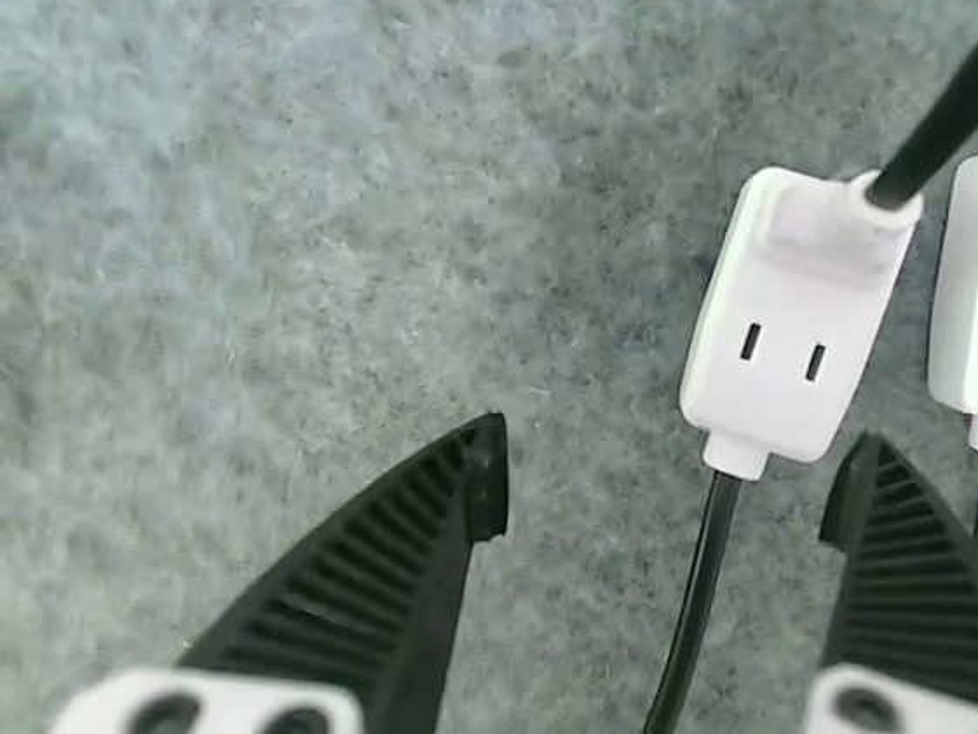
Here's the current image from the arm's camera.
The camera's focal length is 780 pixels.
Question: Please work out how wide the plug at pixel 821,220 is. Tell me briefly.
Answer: 1.2 inches

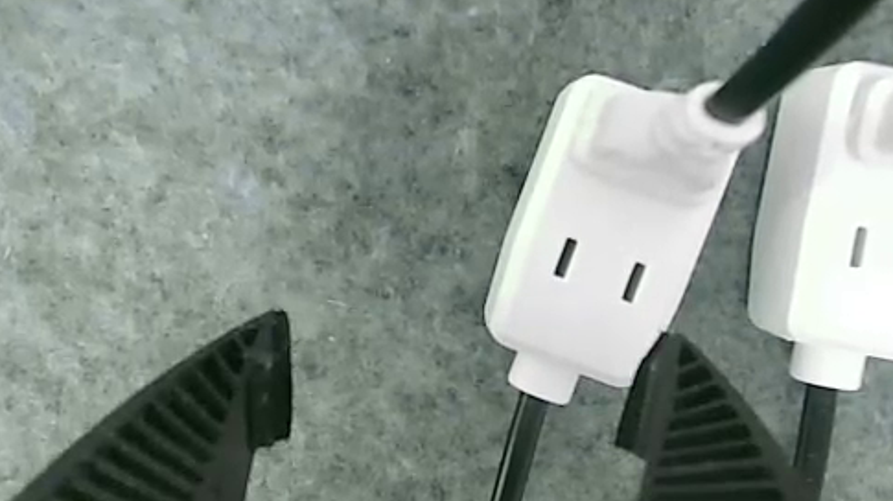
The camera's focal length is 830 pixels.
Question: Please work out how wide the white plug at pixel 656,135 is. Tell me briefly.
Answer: 1.2 inches

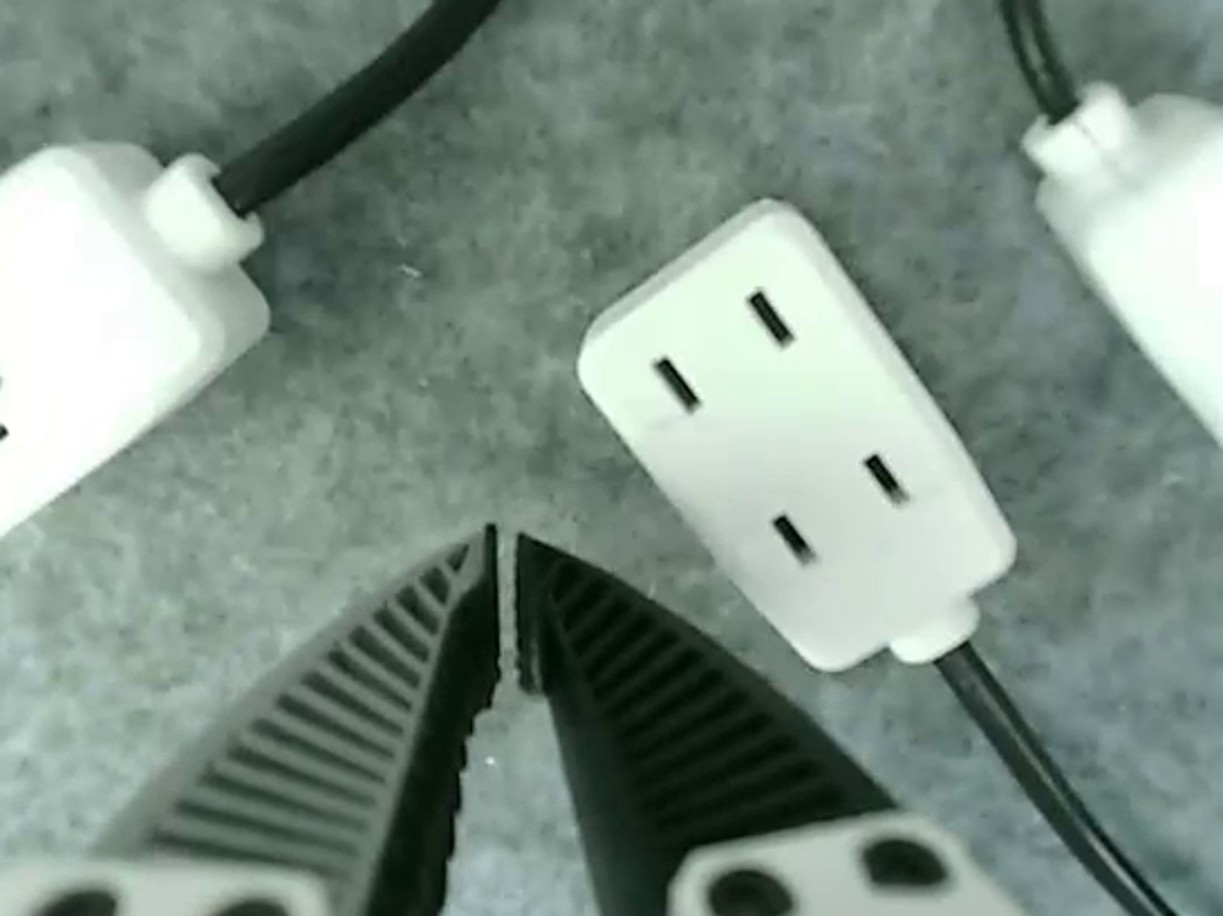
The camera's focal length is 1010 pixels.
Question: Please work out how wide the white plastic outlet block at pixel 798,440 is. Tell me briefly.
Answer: 1.2 inches

